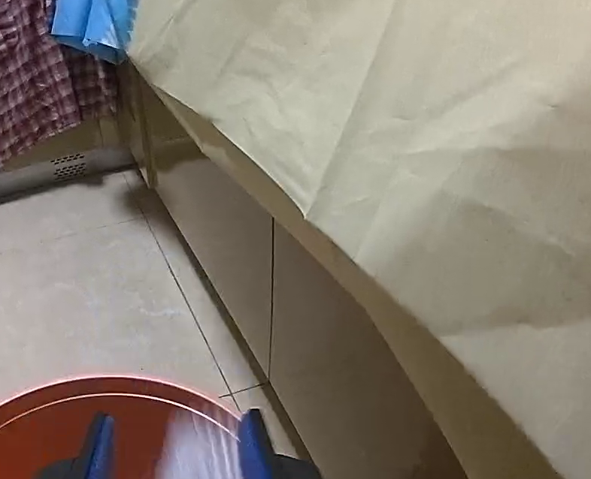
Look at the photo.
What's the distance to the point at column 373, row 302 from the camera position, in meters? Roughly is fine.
0.15 meters
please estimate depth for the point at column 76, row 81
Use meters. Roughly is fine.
1.08 meters
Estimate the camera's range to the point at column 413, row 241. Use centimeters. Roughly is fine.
11 centimeters
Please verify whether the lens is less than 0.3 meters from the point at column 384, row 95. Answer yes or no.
yes
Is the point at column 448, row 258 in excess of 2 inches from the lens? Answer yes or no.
yes
